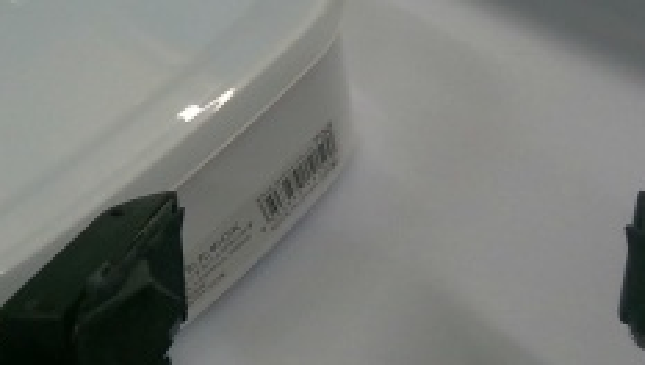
Question: Can you tell how far point [549, 266] is from the camera? In centimetres, please. Answer in JSON.
Answer: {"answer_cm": 14.9}

Question: camera to point [585, 277] distance pls
In centimetres, please. Answer in JSON.
Answer: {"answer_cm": 14.6}

Question: Please report the distance between the lens and point [62, 269]. In centimetres, please. Answer in JSON.
Answer: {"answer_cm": 7.5}

